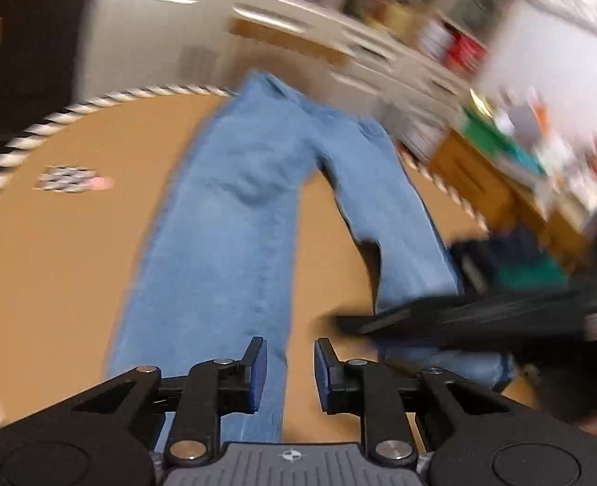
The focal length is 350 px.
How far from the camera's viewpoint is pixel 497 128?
99.1 cm

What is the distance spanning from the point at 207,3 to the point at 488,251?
1143 millimetres

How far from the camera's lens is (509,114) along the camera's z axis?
3.130ft

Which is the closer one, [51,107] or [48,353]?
[48,353]

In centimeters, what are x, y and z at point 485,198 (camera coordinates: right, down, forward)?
(61.2, -15.2, 103.5)

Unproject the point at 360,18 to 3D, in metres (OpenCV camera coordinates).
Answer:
(0.252, -0.907, 1.200)

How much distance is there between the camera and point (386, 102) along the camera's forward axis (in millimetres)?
1380

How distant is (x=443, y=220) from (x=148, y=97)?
48.5 centimetres

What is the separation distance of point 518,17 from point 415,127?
0.839 m

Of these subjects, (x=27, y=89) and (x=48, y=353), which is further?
(x=27, y=89)

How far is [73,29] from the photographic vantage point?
1.217 metres

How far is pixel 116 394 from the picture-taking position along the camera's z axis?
0.078 m

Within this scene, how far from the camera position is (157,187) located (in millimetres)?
333

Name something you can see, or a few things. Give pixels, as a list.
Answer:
- round table (67, 265)
- small checkered marker (69, 179)
- jeans (240, 226)

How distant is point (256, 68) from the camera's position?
111.7 cm

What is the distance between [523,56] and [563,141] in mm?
678

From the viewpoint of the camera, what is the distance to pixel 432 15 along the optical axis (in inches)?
47.06
